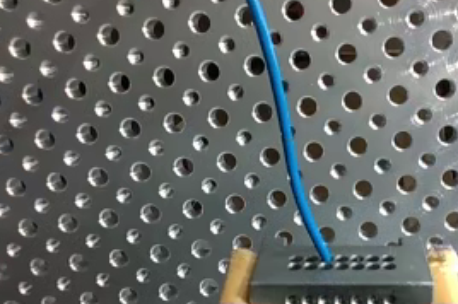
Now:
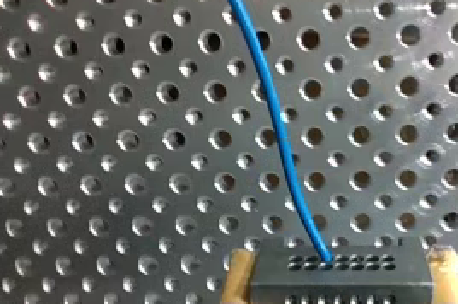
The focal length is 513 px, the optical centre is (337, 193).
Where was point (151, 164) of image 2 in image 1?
[163, 193]
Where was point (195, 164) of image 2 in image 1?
[205, 189]
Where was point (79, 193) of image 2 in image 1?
[97, 227]
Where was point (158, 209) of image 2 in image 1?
[173, 235]
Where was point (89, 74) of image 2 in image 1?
[99, 112]
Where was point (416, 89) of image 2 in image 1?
[406, 98]
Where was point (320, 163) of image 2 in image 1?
[322, 176]
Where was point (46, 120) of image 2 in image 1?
[62, 159]
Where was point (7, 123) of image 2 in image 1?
[26, 166]
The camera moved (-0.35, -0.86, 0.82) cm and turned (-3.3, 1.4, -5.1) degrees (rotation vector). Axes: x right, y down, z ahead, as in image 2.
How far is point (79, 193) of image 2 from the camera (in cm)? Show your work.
In image 1: (97, 227)
Lens distortion: small
Without the rotation = (97, 227) rotated by (3.3, -1.4, 5.1) degrees = (81, 175)
Shift in y = 175 - 193 = -18 px
Pixels from centre = 175 - 193 = -18 px
Depth = (focal length × move down - pixels from centre × move ahead) / shift = (513 × (-0.86) - (-18) × 0.82) / (-18) = (-441.18 - (-14.76)) / (-18) = -426.42 / (-18) = 23.7 cm
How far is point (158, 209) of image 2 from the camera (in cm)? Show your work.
In image 1: (173, 235)
Lens distortion: small
Without the rotation = (173, 235) rotated by (3.3, -1.4, 5.1) degrees = (158, 190)
Shift in y = 190 - 209 = -19 px
Pixels from centre = 190 - 193 = -3 px
Depth = (focal length × move down - pixels from centre × move ahead) / shift = (513 × (-0.86) - (-3) × 0.82) / (-19) = (-441.18 - (-2.46)) / (-19) = -438.72 / (-19) = 23.1 cm
